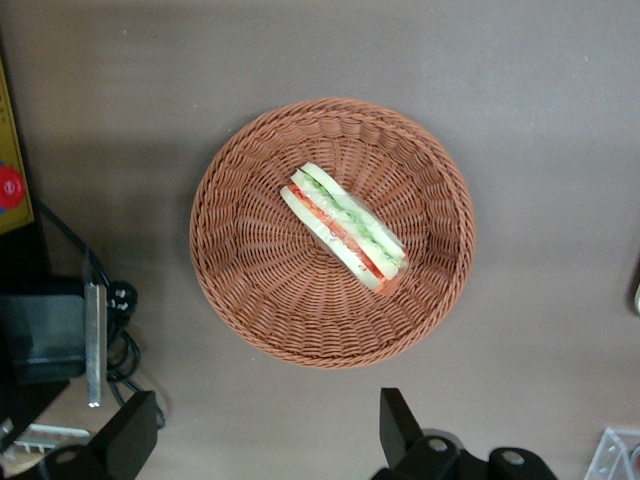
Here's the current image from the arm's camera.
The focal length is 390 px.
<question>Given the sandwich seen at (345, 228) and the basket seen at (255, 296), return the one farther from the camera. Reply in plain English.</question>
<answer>the basket</answer>
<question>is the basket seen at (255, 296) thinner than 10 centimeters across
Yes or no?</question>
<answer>No.</answer>
